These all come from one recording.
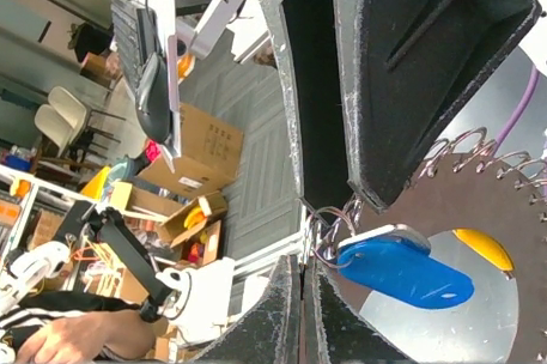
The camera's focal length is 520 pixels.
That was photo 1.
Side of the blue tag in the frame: right.
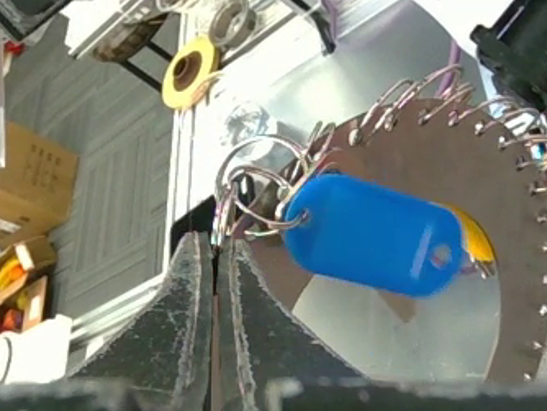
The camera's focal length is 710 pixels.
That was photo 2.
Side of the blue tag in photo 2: right.
